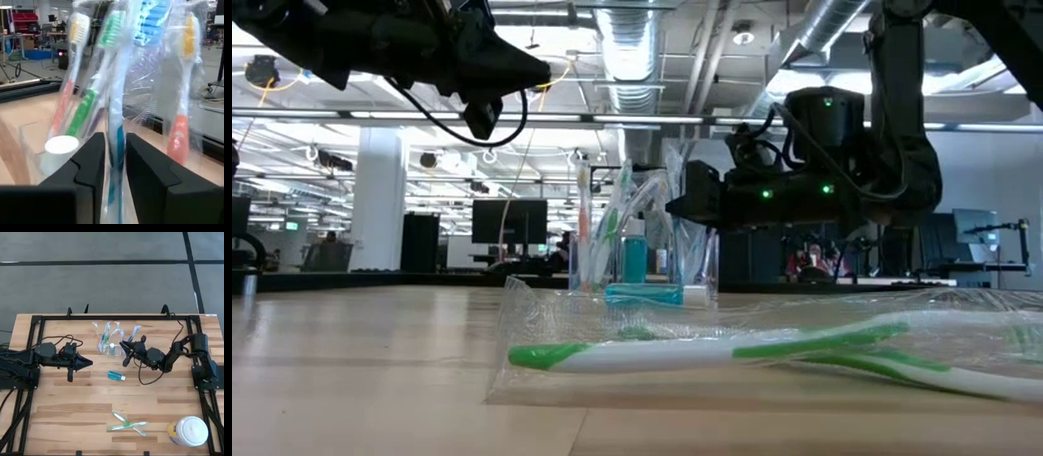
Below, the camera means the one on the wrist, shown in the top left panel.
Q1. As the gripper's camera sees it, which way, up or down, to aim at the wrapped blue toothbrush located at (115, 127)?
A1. up

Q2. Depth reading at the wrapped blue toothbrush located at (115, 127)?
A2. approx. 96 millimetres

